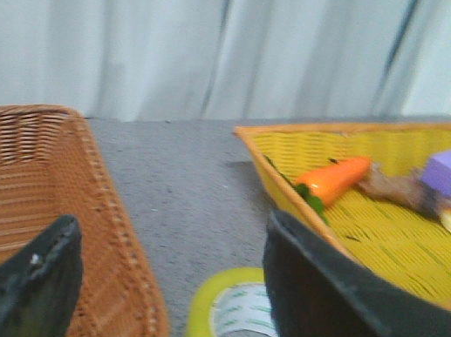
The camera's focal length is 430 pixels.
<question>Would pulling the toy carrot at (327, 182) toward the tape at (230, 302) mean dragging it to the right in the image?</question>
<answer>no</answer>
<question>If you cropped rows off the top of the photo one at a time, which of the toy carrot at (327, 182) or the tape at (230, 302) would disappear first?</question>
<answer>the toy carrot</answer>
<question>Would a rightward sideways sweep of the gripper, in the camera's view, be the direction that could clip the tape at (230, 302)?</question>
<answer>yes</answer>
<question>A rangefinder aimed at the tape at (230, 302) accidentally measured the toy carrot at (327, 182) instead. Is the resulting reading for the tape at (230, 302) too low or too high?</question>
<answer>too high</answer>
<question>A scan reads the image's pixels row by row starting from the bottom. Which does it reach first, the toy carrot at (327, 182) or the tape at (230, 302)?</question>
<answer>the tape</answer>
